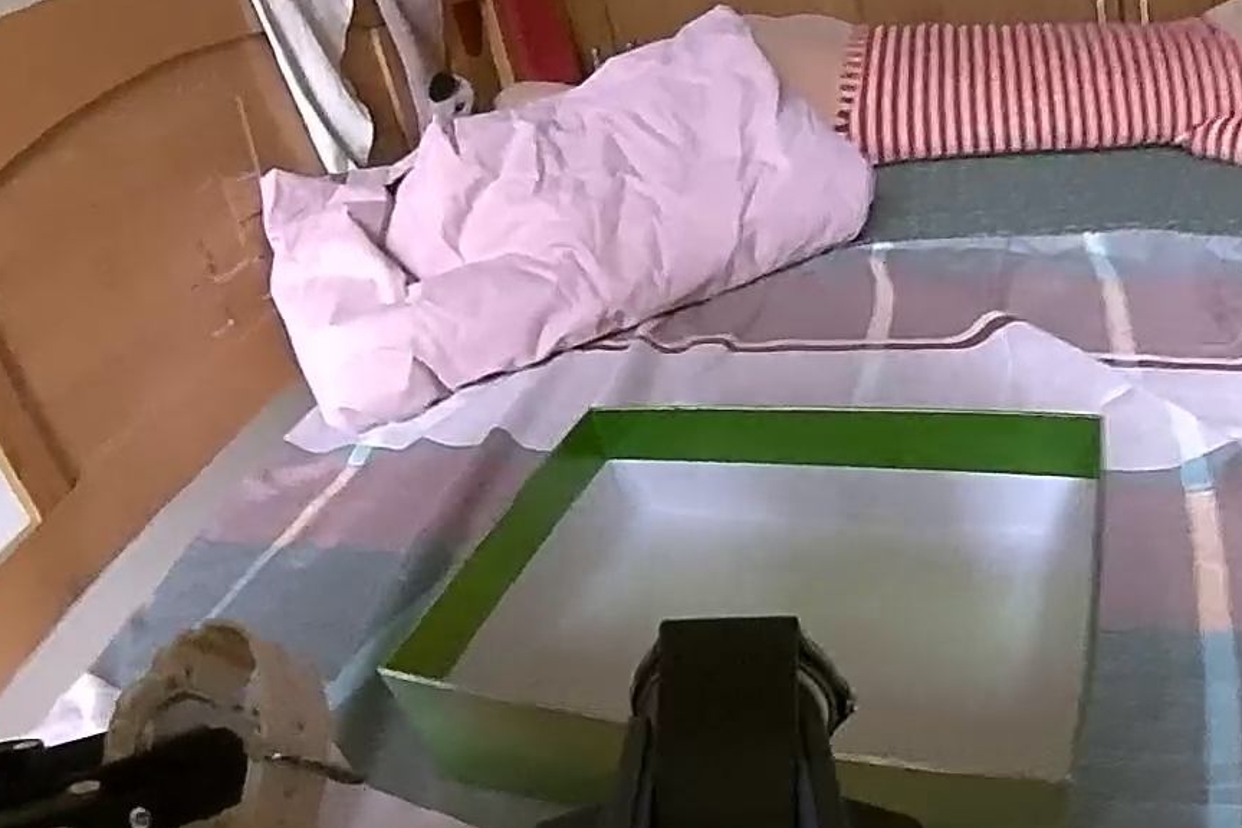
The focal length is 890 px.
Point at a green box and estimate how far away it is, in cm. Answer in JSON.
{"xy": [939, 546], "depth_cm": 43.8}
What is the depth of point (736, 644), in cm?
12.0
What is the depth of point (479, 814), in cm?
36.6
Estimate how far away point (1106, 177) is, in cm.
85.8
